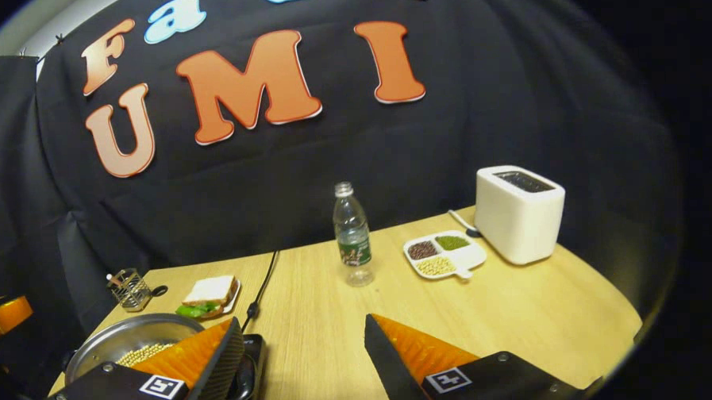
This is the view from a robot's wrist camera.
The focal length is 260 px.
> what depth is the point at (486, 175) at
The point at (486, 175) has a depth from the camera of 49.8 centimeters.
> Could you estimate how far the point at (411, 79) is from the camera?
The range from the camera to the point at (411, 79) is 67.2 centimeters.
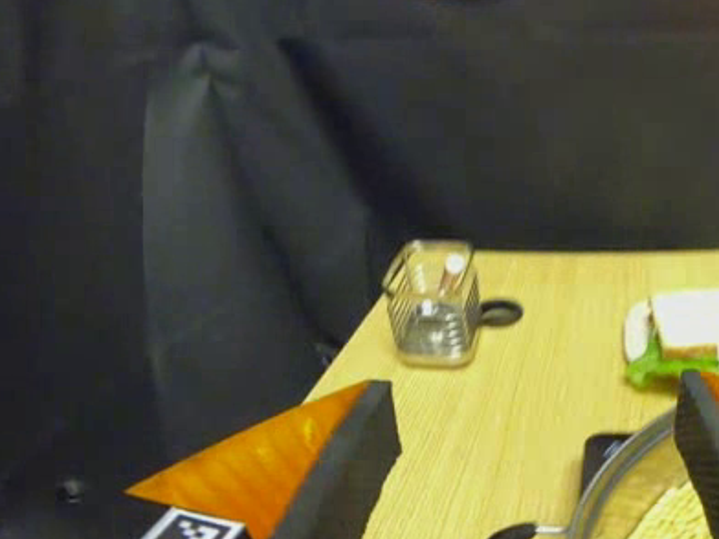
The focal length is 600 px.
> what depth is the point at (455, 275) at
The point at (455, 275) has a depth from the camera of 47.6 centimeters.
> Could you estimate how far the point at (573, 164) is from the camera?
The range from the camera to the point at (573, 164) is 66.4 centimeters.
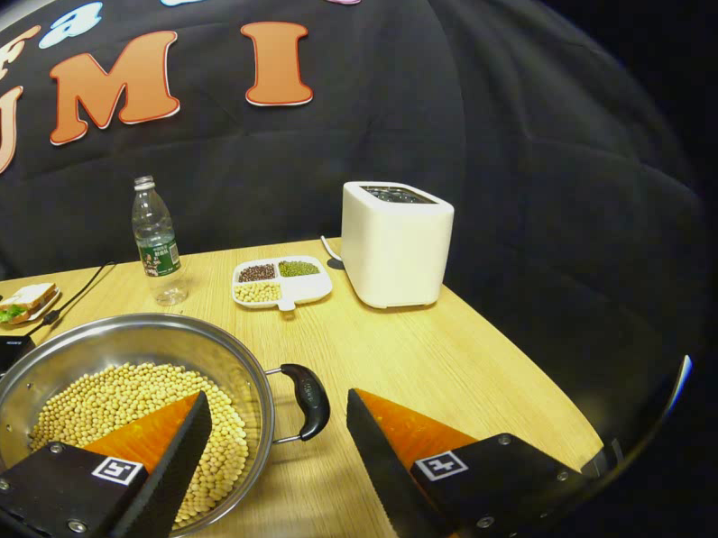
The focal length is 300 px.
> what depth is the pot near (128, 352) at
The pot near (128, 352) has a depth from the camera of 21.6 centimeters.
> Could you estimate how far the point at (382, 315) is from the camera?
The range from the camera to the point at (382, 315) is 39.0 centimeters.
